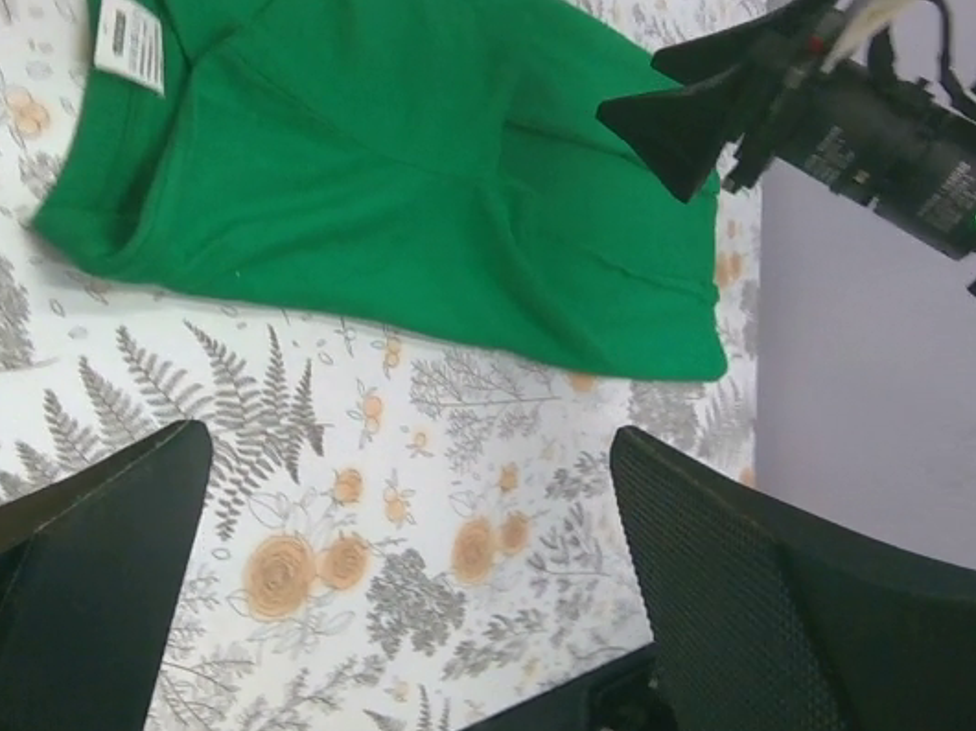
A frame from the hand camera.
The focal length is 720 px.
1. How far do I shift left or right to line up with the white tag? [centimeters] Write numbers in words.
eleven centimetres to the left
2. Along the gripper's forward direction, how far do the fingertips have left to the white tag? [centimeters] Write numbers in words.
nineteen centimetres
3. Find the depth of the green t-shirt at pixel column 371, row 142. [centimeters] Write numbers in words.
thirty-eight centimetres
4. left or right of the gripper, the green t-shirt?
left
